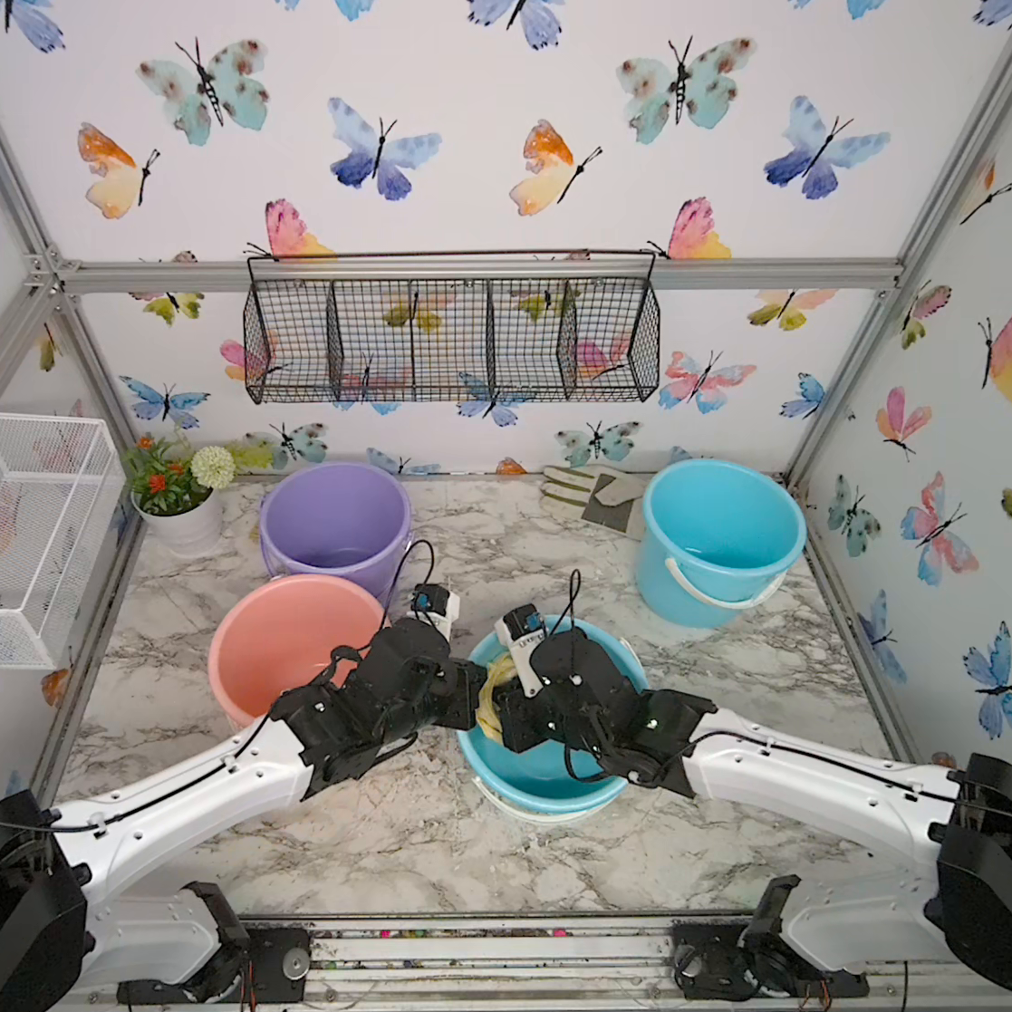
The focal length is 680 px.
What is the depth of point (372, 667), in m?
0.597
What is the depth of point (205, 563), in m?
1.120
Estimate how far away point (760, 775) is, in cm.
52.4
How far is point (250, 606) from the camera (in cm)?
84.6
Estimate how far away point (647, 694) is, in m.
0.649
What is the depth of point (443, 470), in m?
1.279
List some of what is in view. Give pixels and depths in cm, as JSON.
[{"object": "potted flower plant", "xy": [174, 493], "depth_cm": 102.0}]
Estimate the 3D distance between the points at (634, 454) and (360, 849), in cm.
81.4
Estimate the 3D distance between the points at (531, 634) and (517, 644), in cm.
2.2
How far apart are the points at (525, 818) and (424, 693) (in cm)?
23.1
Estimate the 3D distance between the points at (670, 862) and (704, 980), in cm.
12.4
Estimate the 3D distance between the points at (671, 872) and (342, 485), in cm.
65.8
